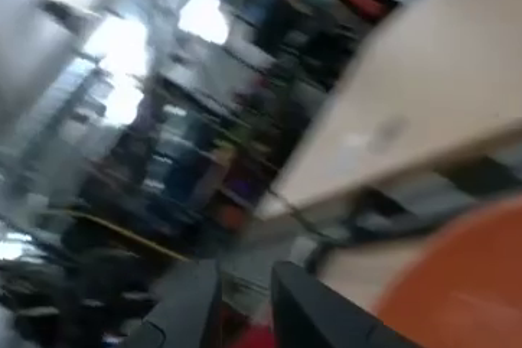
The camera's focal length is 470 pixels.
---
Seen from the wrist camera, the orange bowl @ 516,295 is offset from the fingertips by 7.2 in right.
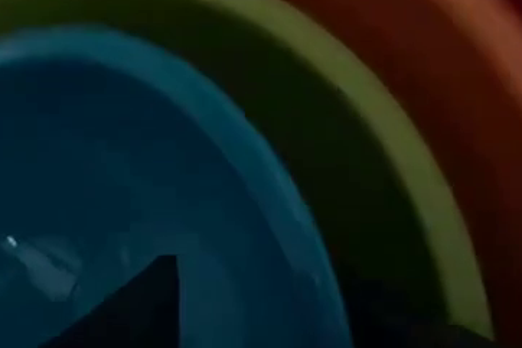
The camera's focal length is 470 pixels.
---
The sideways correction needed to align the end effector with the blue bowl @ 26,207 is 2.5 in left.
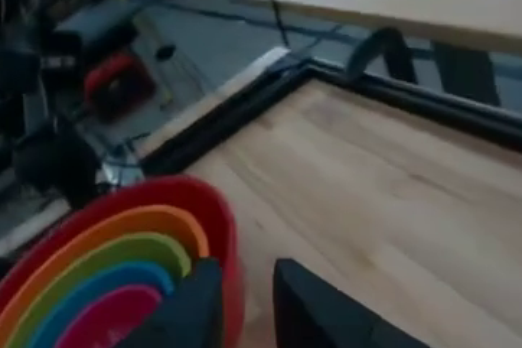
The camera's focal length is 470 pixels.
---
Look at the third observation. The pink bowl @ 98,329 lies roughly 12.9 in from the fingertips.
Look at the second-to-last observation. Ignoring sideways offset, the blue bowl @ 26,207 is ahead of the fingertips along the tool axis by 1.3 in.
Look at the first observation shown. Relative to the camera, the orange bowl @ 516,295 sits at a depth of 11.1 in.
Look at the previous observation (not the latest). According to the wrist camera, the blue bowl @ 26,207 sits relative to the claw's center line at 0.1 in up.
